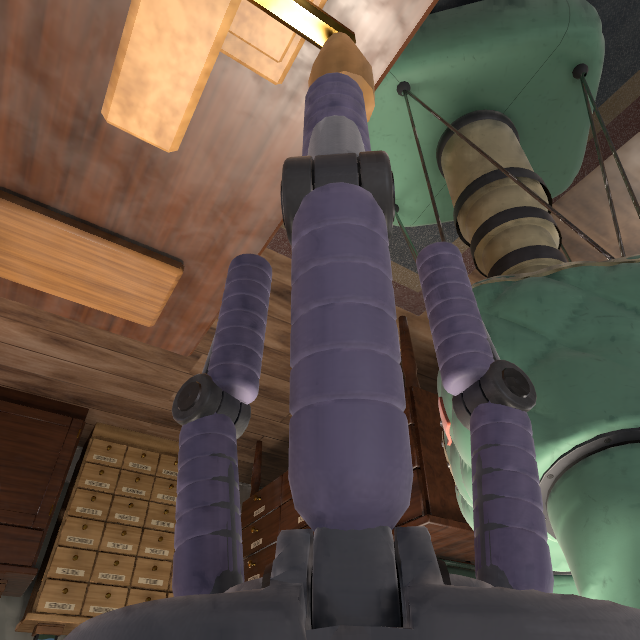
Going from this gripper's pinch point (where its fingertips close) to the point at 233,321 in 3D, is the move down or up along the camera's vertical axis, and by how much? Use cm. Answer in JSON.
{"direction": "down", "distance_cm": 2.2}

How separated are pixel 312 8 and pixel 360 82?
0.057 meters

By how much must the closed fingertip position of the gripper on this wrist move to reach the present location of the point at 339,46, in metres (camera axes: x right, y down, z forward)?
(0.001, -0.074, 0.034)

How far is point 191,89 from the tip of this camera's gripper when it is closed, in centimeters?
14.8

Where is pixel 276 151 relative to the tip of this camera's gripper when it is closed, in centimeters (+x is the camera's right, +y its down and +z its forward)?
(-4.7, -13.6, 31.2)

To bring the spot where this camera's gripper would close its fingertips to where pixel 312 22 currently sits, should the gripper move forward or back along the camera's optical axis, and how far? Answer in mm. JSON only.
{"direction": "forward", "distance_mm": 57}

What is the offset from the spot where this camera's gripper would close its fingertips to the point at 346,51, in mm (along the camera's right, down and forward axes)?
(3, -70, 30)

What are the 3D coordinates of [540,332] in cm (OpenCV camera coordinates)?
(23.9, 1.4, 51.4)

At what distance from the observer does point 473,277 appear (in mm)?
1645

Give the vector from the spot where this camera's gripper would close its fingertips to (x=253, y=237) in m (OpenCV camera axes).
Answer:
(-0.079, -0.069, 0.390)

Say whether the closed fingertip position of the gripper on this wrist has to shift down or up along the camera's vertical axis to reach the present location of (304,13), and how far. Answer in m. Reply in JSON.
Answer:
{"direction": "up", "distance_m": 0.099}

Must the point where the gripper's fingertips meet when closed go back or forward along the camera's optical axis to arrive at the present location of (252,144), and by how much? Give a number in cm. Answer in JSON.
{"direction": "forward", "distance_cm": 30.6}

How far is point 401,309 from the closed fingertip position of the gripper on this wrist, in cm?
166.9

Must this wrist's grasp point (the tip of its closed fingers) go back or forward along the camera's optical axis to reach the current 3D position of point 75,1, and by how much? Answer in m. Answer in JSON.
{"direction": "forward", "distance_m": 0.220}

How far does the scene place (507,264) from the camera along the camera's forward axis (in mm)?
748

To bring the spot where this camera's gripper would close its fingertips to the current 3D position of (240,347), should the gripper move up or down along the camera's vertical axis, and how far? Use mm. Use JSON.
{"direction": "down", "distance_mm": 29}

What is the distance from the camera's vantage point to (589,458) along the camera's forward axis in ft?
1.349

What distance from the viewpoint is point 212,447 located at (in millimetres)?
109
